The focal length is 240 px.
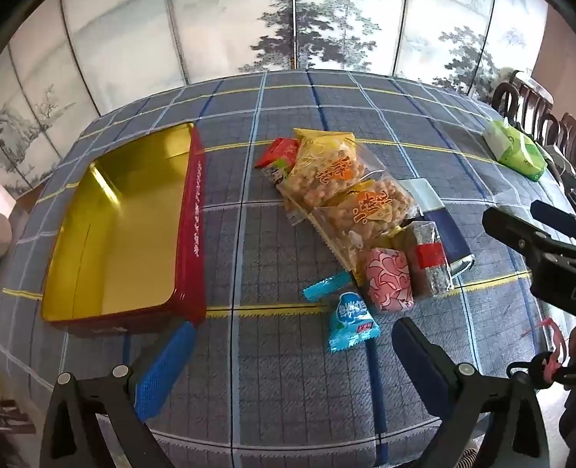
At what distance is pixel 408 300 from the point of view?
15.2 cm

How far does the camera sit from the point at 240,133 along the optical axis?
0.317 meters

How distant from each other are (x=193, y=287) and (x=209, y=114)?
0.330m

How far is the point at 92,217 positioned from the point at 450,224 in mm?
429

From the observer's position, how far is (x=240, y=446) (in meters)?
0.110

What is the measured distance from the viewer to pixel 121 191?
0.879ft

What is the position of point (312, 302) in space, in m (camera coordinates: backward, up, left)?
(-0.177, -0.053, -0.019)

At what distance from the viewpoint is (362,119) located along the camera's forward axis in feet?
1.086

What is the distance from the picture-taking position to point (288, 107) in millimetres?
358

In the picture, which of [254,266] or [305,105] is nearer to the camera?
[254,266]

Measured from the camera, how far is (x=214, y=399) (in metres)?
0.134

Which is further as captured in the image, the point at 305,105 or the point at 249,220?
the point at 305,105

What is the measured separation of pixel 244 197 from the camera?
0.243m

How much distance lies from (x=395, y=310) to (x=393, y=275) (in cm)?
2.6

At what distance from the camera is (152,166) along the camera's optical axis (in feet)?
0.938

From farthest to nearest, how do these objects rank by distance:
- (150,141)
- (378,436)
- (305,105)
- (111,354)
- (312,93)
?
(312,93), (305,105), (150,141), (111,354), (378,436)

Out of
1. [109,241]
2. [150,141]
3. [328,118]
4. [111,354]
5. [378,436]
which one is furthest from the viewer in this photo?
[328,118]

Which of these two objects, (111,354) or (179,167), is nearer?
(111,354)

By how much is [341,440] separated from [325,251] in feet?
0.501

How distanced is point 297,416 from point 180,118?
47.1cm

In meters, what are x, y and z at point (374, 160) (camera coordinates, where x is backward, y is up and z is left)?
(-0.229, 0.079, -0.090)

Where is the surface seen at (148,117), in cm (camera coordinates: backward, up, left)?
(-40.2, 25.7, 30.1)

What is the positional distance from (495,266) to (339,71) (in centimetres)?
54.4
